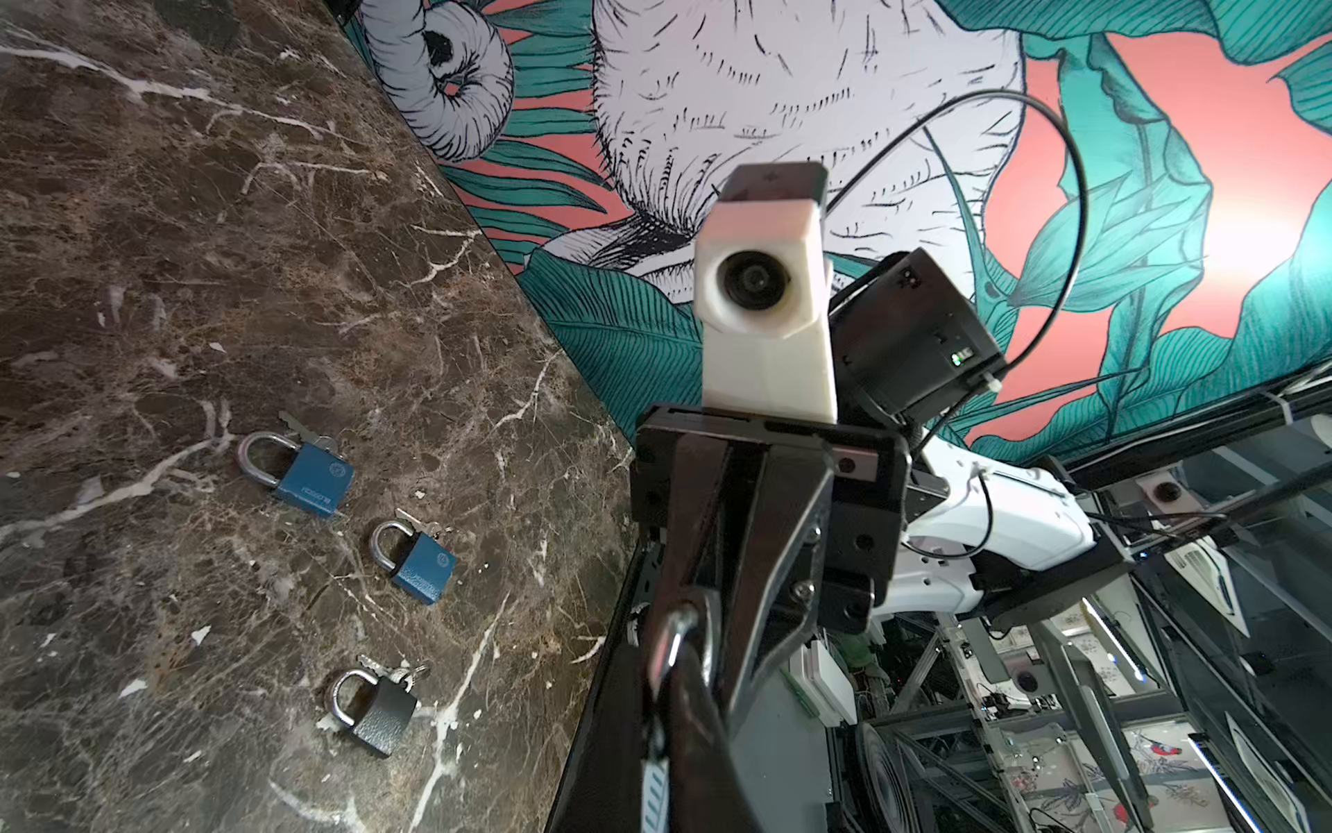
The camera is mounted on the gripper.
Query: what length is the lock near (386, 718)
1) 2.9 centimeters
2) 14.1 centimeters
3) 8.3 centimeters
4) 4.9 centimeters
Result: 4)
